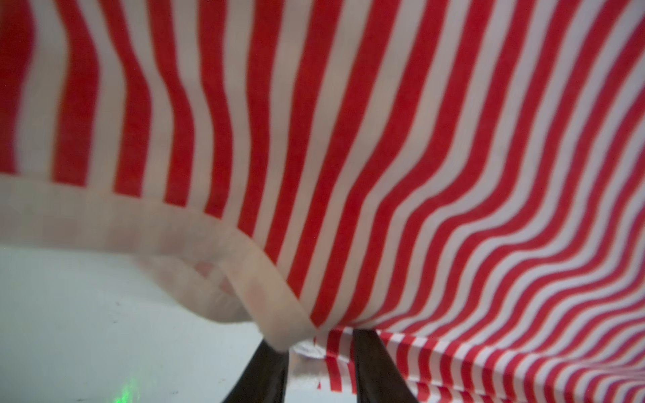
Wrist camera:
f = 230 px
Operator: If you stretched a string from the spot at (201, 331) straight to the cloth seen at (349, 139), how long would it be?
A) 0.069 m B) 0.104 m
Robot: B) 0.104 m
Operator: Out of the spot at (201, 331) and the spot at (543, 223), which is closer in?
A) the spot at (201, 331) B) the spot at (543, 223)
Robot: B) the spot at (543, 223)
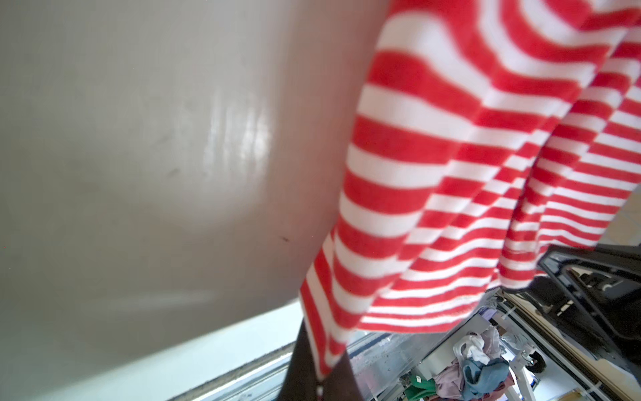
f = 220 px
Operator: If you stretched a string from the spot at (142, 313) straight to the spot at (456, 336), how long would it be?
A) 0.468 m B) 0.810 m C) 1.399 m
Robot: B) 0.810 m
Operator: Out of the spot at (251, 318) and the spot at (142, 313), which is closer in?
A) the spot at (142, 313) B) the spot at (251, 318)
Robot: A) the spot at (142, 313)
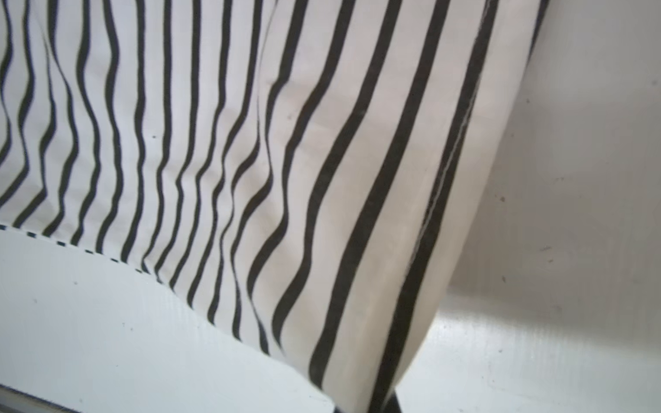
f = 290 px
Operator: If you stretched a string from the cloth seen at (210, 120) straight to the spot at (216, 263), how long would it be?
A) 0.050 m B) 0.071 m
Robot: B) 0.071 m
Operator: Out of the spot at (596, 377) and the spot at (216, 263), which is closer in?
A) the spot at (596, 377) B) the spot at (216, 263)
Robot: A) the spot at (596, 377)
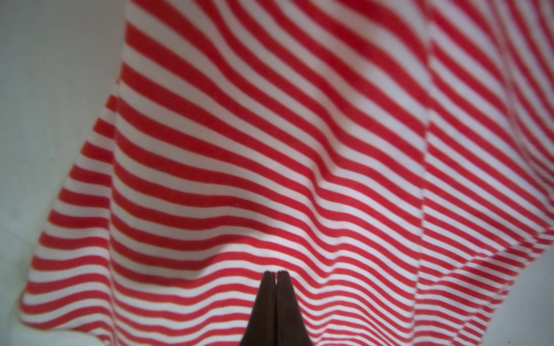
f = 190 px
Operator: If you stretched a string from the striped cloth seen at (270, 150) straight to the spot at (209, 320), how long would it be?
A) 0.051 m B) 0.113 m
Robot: B) 0.113 m
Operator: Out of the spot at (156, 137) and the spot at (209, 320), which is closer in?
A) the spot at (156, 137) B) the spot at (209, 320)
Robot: A) the spot at (156, 137)
